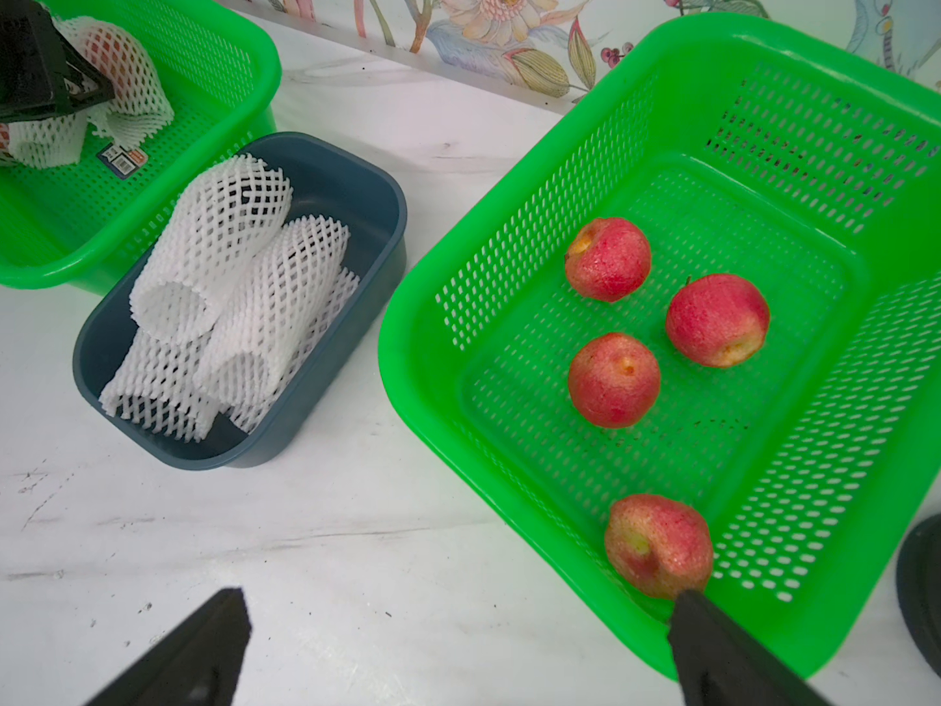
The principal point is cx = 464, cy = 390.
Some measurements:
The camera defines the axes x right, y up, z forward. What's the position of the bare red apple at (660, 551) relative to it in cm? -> 11.4, -9.2, 24.5
